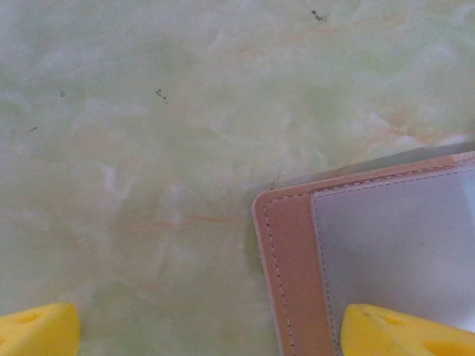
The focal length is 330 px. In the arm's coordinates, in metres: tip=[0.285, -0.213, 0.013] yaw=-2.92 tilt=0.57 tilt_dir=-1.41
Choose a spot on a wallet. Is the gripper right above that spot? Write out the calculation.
Wallet: pixel (383, 238)
Spot straight below the gripper: (210, 298)
Gap right in the image ≈ 0.052 m
Gap up in the image ≈ 0.018 m
Image right, in the arm's axes = (cos(yaw), sin(yaw)) = (cos(-2.92), sin(-2.92)) = (-0.976, -0.220)
Image up, in the arm's axes = (-sin(yaw), cos(yaw)) = (0.220, -0.976)
Move = gap right × image right + gap up × image up = 0.052 × (-0.976, -0.220) + 0.018 × (0.220, -0.976) = (-0.047, -0.029) m
Target = tip + move = (0.285, -0.213) + (-0.047, -0.029) = (0.238, -0.242) m
Length of the move = √((-0.047)² + (-0.029)²) = 0.055 m
Lined up (within 0.02 m)? 0.055 ≥ 0.02, so no
